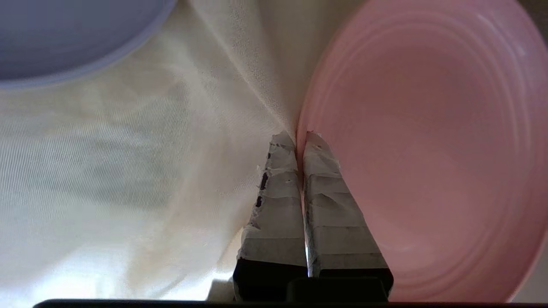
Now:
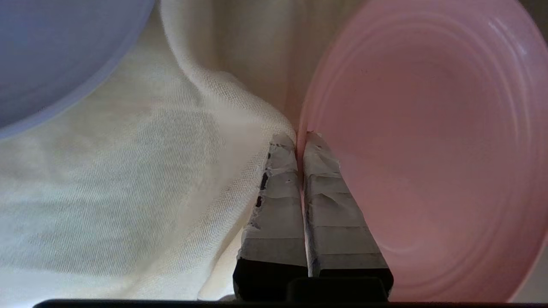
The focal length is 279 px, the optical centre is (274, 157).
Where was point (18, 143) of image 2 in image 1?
[83, 88]
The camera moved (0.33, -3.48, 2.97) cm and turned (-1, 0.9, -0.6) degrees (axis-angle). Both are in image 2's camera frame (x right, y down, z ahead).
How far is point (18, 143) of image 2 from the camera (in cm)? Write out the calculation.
In image 1: (83, 88)
Lens distortion: small
Without the rotation = (83, 88) rotated by (1, -0.9, 0.6) degrees = (76, 80)
Parallax in y = 80 - 143 = -63 px
Pixels from centre = 80 - 157 = -77 px
Depth = (focal length * move down - pixels from centre * move ahead) / parallax = (279 * (-3.48) - (-77) * 2.97) / (-63) = (-970.92 - (-228.69)) / (-63) = -742.23 / (-63) = 11.8 cm
